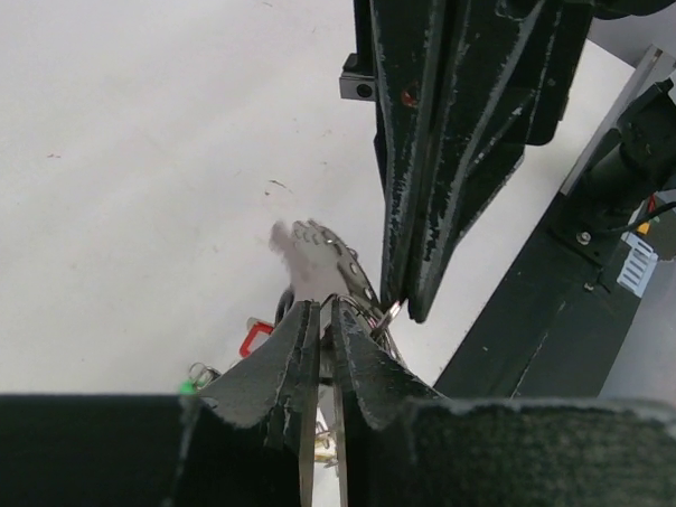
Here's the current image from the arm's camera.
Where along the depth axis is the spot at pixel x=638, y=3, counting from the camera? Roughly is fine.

0.21 m

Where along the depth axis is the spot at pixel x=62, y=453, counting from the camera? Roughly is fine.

0.03 m

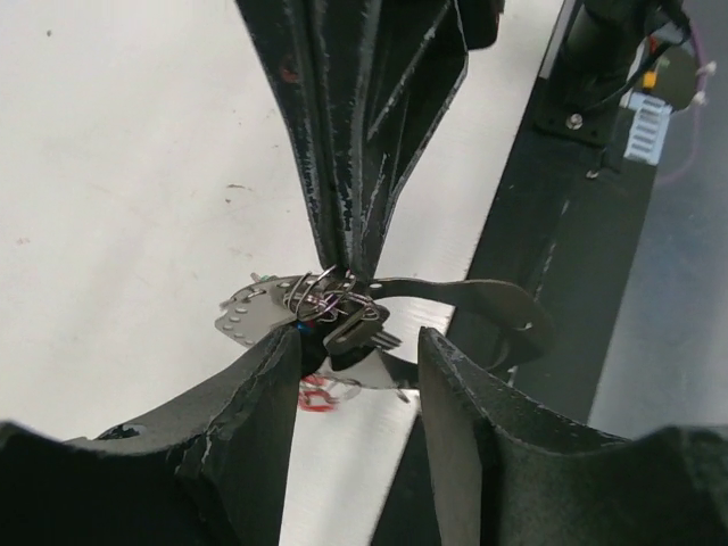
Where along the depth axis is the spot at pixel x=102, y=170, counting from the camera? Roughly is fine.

0.49 m

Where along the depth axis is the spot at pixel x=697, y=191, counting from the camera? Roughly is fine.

0.44 m

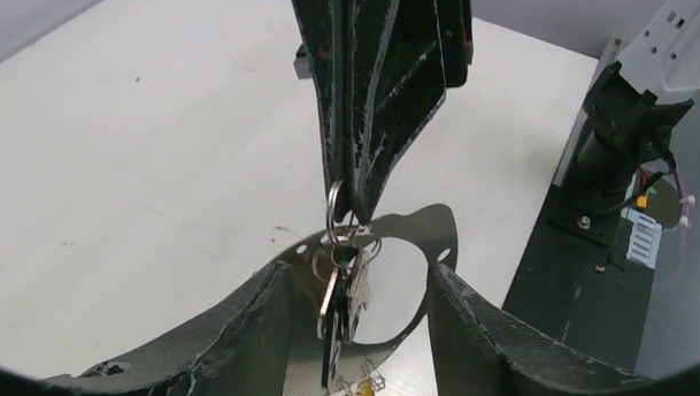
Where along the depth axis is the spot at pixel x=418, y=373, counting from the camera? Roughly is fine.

0.43 m

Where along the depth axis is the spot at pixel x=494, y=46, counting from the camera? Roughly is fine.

0.73 m

